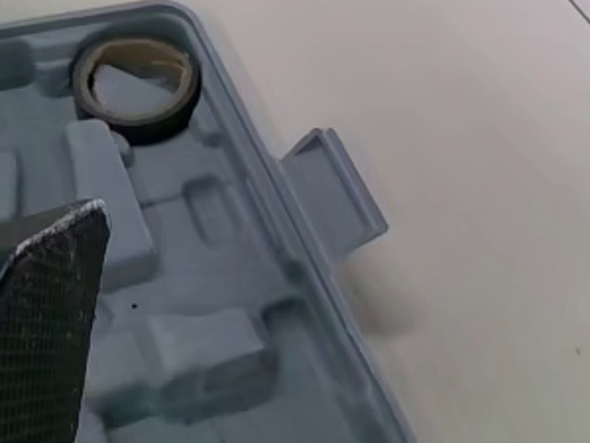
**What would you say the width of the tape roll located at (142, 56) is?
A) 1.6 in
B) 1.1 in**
A

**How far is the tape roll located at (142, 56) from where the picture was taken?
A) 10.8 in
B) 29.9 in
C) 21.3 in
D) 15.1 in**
A

